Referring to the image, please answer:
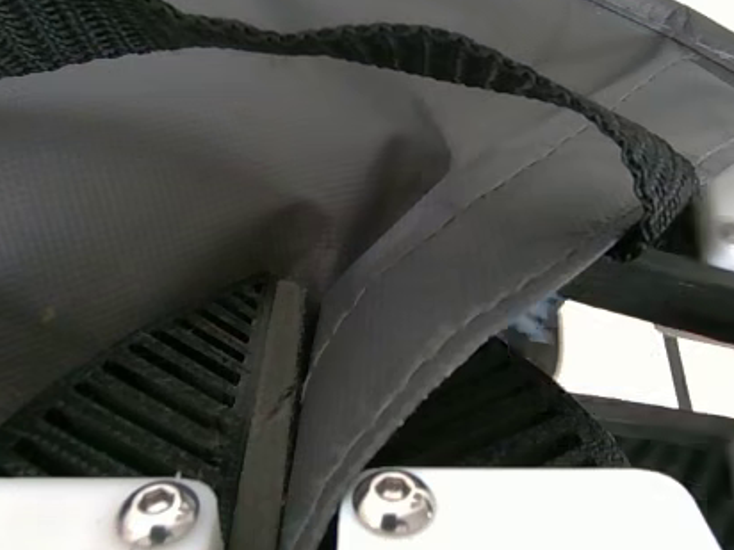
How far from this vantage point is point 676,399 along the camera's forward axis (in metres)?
0.538

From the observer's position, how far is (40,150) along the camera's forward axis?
13.9 cm

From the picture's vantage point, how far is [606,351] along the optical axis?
50.1cm

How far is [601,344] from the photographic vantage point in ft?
1.640

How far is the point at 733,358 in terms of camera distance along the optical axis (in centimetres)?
58.5
